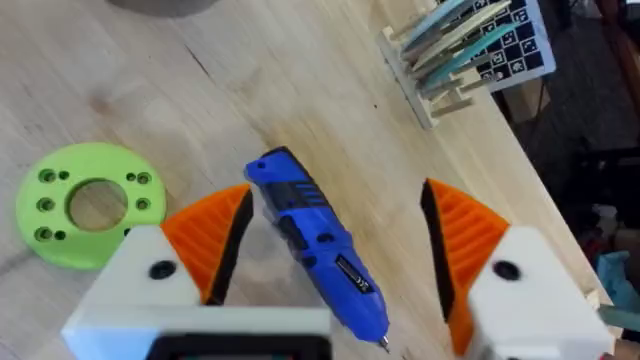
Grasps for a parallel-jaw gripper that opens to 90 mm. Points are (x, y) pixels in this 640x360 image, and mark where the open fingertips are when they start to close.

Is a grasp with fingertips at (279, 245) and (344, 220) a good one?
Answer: Yes

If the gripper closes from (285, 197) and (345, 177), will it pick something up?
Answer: No

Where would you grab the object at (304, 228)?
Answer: [[286, 263], [349, 229]]

